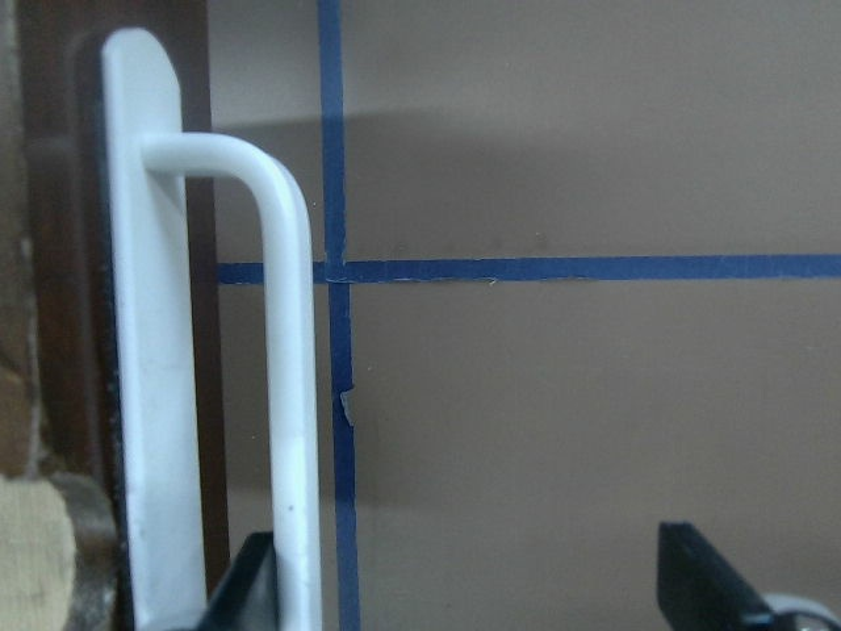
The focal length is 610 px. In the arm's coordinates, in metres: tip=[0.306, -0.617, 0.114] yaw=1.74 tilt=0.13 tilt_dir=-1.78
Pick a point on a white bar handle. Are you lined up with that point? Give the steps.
White bar handle: at (293, 396)
Where the gripper would land: (482, 434)
Offset right in the image ≈ -0.039 m
Offset up in the image ≈ 0.041 m
Image right, in the arm's axes = (cos(yaw), sin(yaw)) = (cos(1.74), sin(1.74)) = (-0.168, 0.986)
Image up, in the arm's axes = (-sin(yaw), cos(yaw)) = (-0.986, -0.168)
Move = offset right · image right + offset up · image up = -0.039 · (-0.168, 0.986) + 0.041 · (-0.986, -0.168) = (-0.034, -0.045) m
Goal = tip + move = (0.306, -0.617) + (-0.034, -0.045) = (0.272, -0.662) m
Length of the move = √((-0.034)² + (-0.045)²) = 0.056 m
Lined up (within 0.02 m)? 0.056 ≥ 0.02, so no
